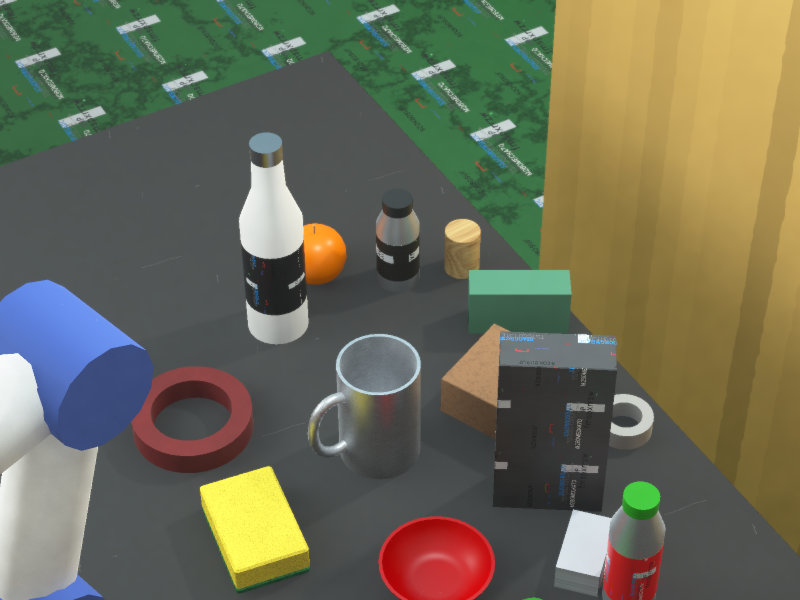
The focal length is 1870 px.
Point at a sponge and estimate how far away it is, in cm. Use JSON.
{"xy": [254, 529], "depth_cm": 163.5}
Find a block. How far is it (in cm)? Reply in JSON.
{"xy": [519, 300], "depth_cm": 181.8}
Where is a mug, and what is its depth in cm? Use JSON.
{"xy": [372, 417], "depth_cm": 165.9}
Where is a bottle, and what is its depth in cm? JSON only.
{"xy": [634, 546], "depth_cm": 153.9}
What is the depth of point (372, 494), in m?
1.704
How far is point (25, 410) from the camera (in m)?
1.221
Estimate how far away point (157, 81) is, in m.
3.315
